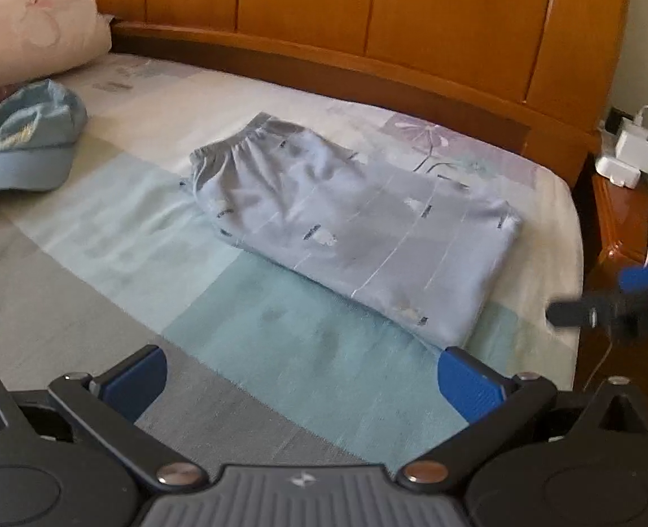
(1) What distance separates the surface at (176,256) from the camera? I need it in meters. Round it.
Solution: 0.34
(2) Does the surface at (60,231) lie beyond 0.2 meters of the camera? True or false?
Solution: true
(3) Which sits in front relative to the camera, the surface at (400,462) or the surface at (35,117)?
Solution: surface at (400,462)
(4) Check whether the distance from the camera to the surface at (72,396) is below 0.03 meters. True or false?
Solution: false
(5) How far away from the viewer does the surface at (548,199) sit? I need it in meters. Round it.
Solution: 0.48
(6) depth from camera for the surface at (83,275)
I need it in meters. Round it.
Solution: 0.31
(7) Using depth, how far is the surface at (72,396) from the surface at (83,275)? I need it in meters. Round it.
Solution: 0.28
